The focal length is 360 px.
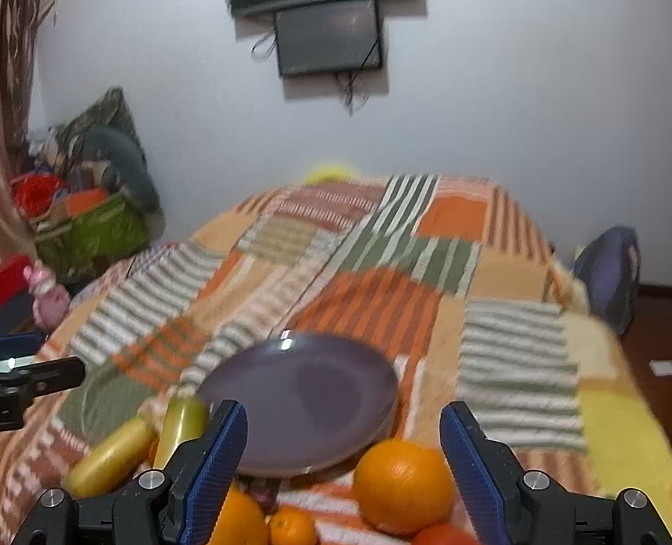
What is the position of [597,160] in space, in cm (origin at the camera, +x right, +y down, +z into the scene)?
(107.1, -50.7, 117.4)

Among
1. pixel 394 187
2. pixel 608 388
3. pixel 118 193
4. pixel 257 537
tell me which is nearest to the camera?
pixel 257 537

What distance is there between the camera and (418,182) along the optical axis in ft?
2.527

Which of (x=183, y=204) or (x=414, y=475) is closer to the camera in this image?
(x=414, y=475)

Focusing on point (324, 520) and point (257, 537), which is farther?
point (324, 520)

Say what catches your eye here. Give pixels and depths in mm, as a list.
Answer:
- plate (303, 393): 326 mm
- small mandarin (291, 532): 177 mm
- backpack (608, 276): 1115 mm

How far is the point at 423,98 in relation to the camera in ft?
4.086

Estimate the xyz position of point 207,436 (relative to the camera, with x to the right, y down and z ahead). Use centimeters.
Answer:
(-3.5, 4.3, 8.6)

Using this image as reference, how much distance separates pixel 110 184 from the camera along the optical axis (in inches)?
56.07

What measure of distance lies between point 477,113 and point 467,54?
0.243 meters

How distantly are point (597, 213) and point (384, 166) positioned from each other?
952 mm

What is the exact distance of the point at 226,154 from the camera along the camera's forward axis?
1.487 metres

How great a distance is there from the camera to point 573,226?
1328 mm

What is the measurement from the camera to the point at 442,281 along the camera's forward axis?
51.0 centimetres

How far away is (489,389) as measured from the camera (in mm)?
300

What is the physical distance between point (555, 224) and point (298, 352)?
4.626 ft

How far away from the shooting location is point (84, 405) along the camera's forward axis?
0.309 metres

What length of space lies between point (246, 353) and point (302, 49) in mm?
1215
